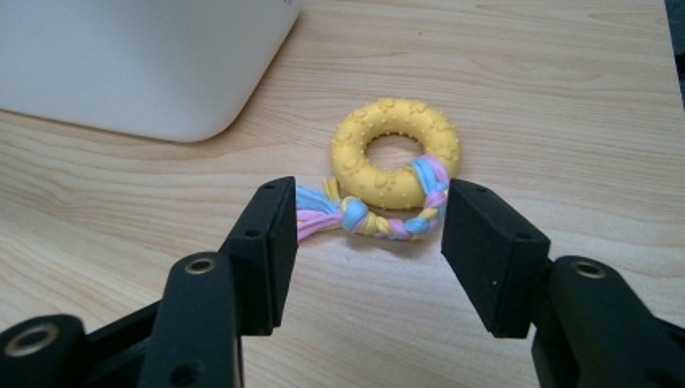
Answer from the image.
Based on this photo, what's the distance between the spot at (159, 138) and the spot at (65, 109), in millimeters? 64
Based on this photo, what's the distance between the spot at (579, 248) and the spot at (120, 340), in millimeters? 180
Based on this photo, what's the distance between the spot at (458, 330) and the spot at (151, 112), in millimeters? 192
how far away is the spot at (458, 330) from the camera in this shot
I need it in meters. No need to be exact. 0.15
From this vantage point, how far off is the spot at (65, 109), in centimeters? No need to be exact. 22
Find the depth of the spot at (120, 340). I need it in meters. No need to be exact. 0.06
